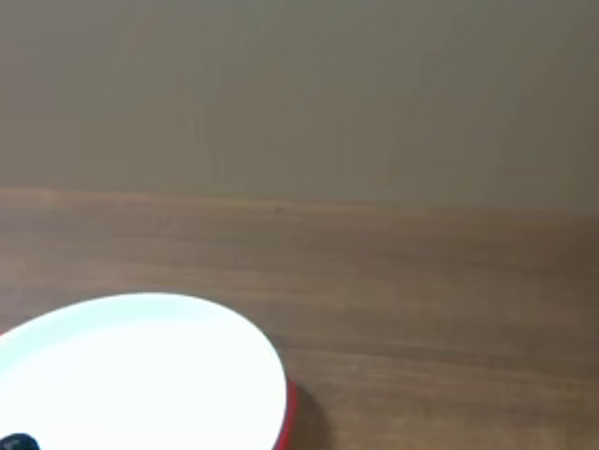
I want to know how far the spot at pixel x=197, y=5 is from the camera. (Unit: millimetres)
Approx. 578 millimetres
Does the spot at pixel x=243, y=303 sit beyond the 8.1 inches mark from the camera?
Yes
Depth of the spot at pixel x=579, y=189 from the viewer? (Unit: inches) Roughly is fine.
Approx. 23 inches
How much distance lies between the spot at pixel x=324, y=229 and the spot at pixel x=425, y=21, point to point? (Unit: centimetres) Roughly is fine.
Approx. 20 centimetres
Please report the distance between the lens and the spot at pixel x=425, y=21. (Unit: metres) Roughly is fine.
Approx. 0.54 metres
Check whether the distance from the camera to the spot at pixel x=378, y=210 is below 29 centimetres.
No
